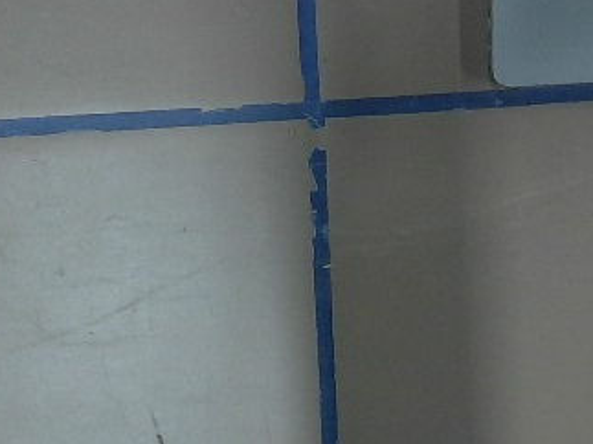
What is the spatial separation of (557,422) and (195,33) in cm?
31.7

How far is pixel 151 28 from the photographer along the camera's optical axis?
471 millimetres

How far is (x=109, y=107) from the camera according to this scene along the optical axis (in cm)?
47.7

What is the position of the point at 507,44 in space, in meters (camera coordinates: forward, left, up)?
(0.478, -0.116, 0.098)

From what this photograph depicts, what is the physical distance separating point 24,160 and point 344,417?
0.243 meters

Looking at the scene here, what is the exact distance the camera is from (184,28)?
0.472m

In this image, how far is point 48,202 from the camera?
0.484m

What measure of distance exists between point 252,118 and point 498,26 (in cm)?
14.4

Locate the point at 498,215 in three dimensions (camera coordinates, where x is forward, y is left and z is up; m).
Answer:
(0.502, -0.117, 0.004)

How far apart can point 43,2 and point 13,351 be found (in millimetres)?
204

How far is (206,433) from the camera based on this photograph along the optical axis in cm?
51.6

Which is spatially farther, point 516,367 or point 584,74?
point 516,367

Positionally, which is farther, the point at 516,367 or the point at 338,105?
the point at 516,367

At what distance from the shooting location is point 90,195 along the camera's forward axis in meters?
0.485

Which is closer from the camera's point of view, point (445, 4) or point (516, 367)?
point (445, 4)

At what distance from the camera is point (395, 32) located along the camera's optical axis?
0.480 metres

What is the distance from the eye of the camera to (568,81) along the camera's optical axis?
484 millimetres

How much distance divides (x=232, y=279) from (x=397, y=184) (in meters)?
0.111

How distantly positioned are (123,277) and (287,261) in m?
0.097

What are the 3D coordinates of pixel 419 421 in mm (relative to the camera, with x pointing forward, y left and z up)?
(522, -75, -121)

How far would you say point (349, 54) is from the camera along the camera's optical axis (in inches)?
18.90
